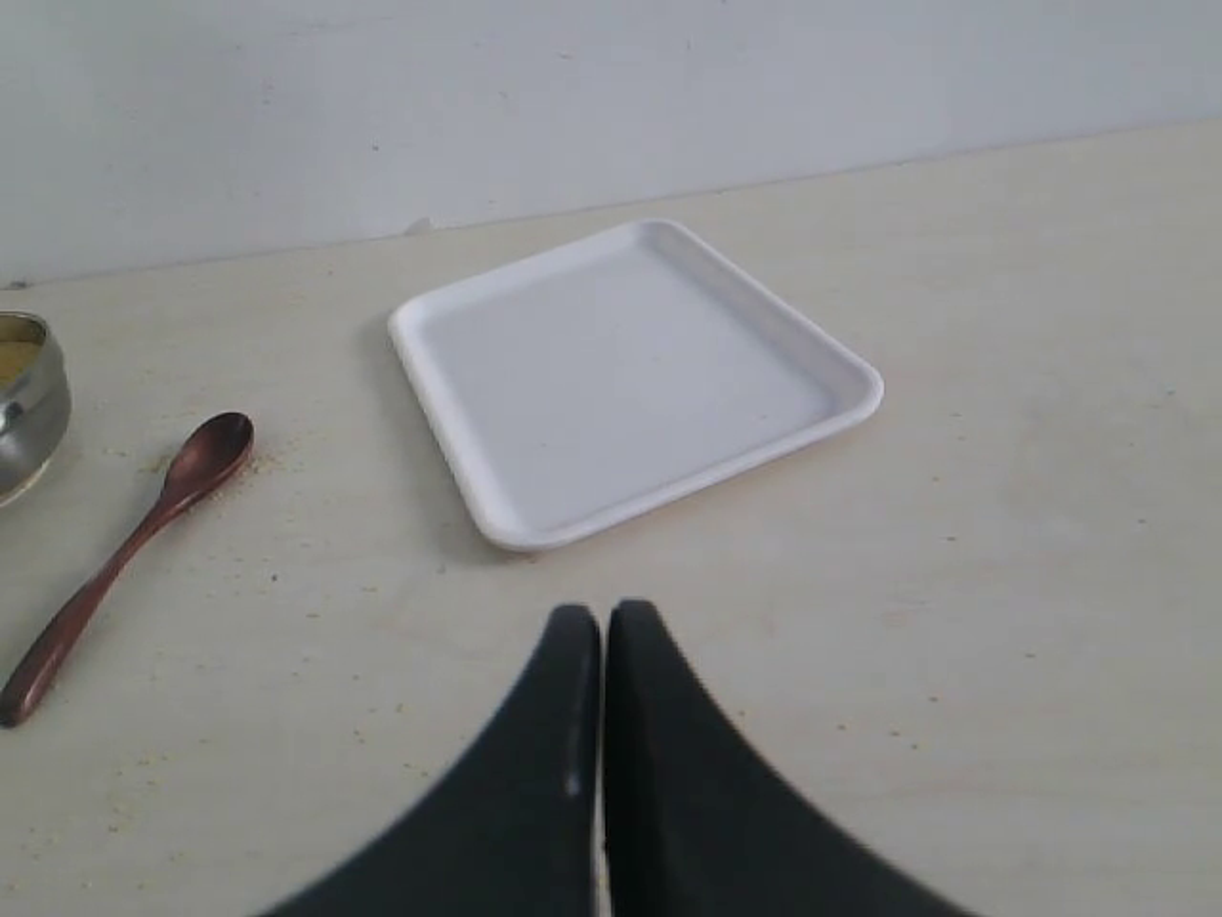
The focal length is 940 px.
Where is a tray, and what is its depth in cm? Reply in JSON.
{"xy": [608, 373], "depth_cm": 49.3}
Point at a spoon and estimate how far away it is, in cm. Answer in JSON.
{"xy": [214, 449], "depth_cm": 47.8}
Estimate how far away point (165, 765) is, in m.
0.339
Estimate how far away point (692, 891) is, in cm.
6.2
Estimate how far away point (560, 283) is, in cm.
58.7
